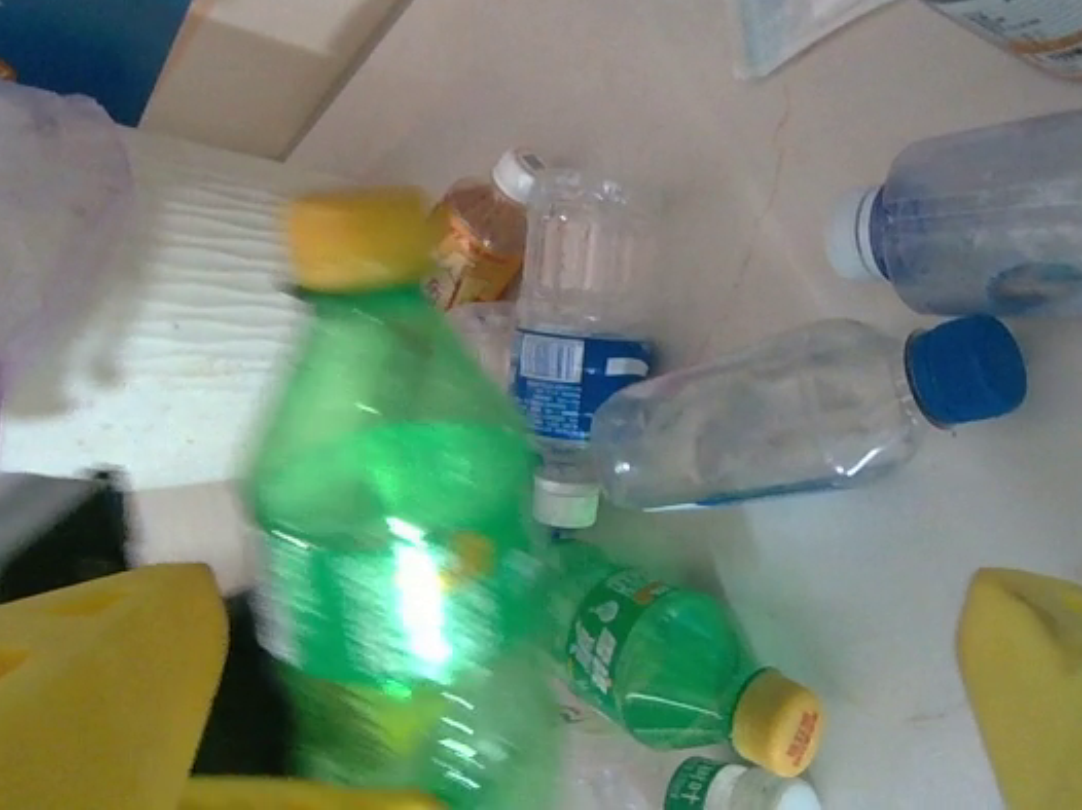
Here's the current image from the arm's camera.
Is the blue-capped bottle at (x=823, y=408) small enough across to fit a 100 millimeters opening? yep
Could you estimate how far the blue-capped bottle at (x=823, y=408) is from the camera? Looking through the camera, the blue-capped bottle at (x=823, y=408) is about 255 millimeters away.
